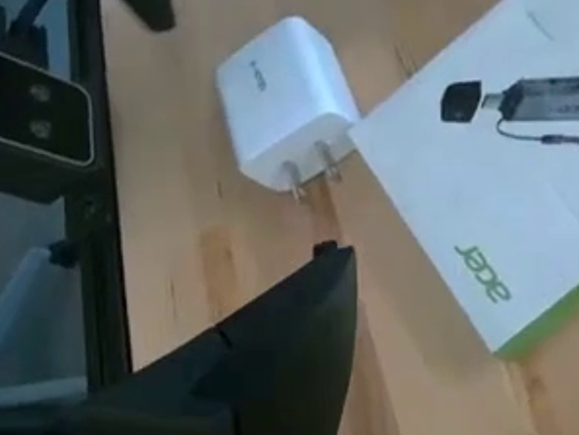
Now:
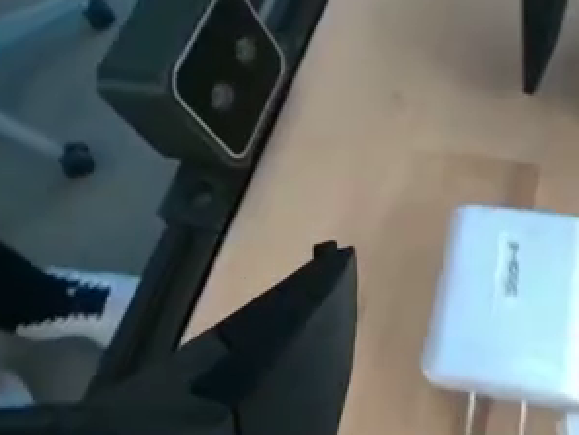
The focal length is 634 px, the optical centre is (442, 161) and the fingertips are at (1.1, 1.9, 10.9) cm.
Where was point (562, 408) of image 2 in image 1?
[343, 131]
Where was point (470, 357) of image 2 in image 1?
[261, 137]
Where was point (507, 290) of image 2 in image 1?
[261, 88]
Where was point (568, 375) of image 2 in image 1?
[323, 100]
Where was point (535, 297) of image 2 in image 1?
[278, 77]
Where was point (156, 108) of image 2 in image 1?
out of view
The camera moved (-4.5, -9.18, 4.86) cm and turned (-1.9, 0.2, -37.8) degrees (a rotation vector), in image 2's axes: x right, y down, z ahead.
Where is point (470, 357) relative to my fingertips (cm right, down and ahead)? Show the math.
In image 1: (261, 137)
Lens distortion: small
Without the rotation = (261, 137) rotated by (1.9, -0.2, 37.8) degrees = (318, 10)
Disparity in y = 10 − 357 = -347 px
Pixels from centre = 10 − 161 = -151 px
Depth = (focal length × move down − pixels from centre × move ahead) / disparity = (634 × (-9.18) − (-151) × 4.86) / (-347) = (-5820.12 − (-733.86)) / (-347) = -5086.26 / (-347) = 14.7 cm
Right of the camera = (x − centre x) × depth / focal length = (470 − 442) × 14.7 / 634 = 0.6 cm
Down from the camera = (y − centre y) × depth / focal length = (357 − 161) × 14.7 / 634 = 4.5 cm
Offset = (right, down, depth) − fingertips = (0.6, 4.5, 14.7) − (1.1, 1.9, 10.9) = (-0.5, 2.6, 3.8) cm
Between the fingers? no
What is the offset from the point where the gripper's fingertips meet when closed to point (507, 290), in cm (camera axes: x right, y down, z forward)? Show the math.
In image 1: (261, 88)
Lens distortion: small
Without the rotation = (261, 88) rotated by (1.9, -0.2, 37.8) degrees = (348, -29)
Disparity in y = -29 − 290 = -319 px
Pixels from centre = -29 − 161 = -190 px
Depth = (focal length × move down − pixels from centre × move ahead) / disparity = (634 × (-9.18) − (-190) × 4.86) / (-319) = (-5820.12 − (-923.4)) / (-319) = -4896.72 / (-319) = 15.4 cm
Right of the camera = (x − centre x) × depth / focal length = (507 − 442) × 15.4 / 634 = 1.6 cm
Down from the camera = (y − centre y) × depth / focal length = (290 − 161) × 15.4 / 634 = 3.1 cm
Offset = (right, down, depth) − fingertips = (1.6, 3.1, 15.4) − (1.1, 1.9, 10.9) = (0.5, 1.2, 4.5) cm
Between the fingers? no
